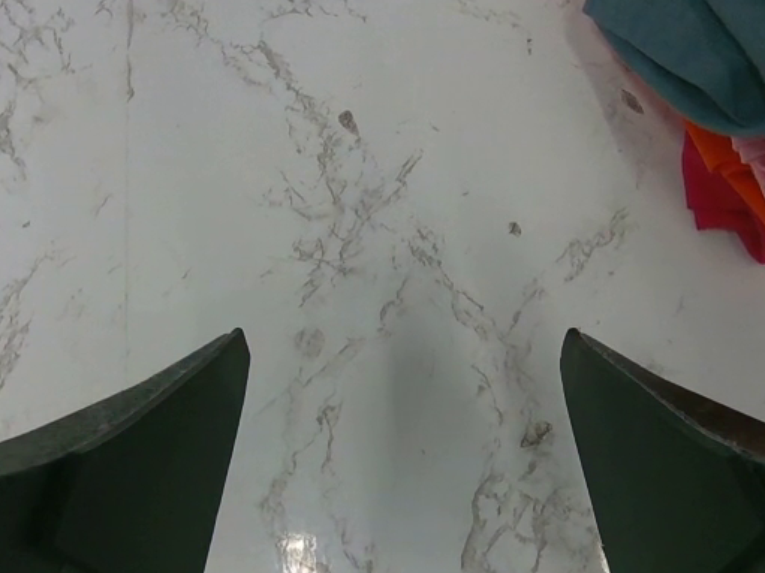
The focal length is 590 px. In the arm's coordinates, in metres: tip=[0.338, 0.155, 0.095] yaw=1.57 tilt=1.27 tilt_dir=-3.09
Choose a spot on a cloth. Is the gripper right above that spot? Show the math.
Cloth: pixel (714, 202)
Going straight down, the gripper lands at: (440, 405)
Gap right in the picture ≈ 0.110 m
Gap up in the picture ≈ 0.072 m
Picture right, in the arm's axes = (cos(yaw), sin(yaw)) = (cos(1.57), sin(1.57)) = (0.001, 1.000)
Picture up, in the arm's axes = (-sin(yaw), cos(yaw)) = (-1.000, 0.001)
Move = gap right · picture right + gap up · picture up = 0.110 · (0.001, 1.000) + 0.072 · (-1.000, 0.001) = (-0.072, 0.110) m
Target = tip + move = (0.338, 0.155) + (-0.072, 0.110) = (0.266, 0.265) m
Distance to move = √((-0.072)² + 0.110²) = 0.131 m
Lined up (within 0.02 m)? 0.131 ≥ 0.02, so no
